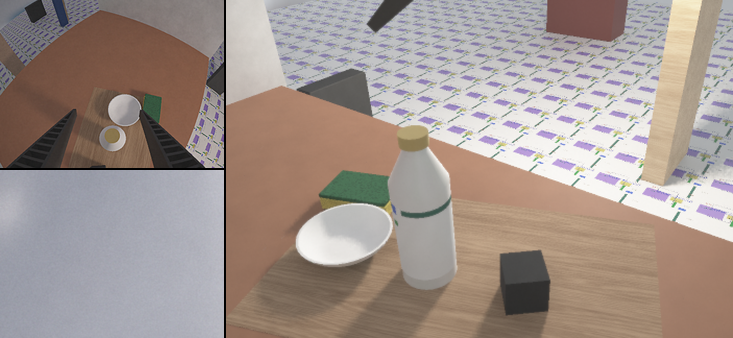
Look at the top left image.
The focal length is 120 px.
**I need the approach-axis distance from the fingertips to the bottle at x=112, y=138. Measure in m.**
Approx. 0.057 m.

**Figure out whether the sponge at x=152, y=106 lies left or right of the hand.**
Right.

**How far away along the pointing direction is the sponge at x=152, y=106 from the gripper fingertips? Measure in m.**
Approx. 0.242 m.

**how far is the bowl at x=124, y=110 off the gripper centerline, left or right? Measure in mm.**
58 mm right.

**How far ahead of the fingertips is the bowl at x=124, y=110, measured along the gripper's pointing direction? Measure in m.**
Approx. 0.257 m.

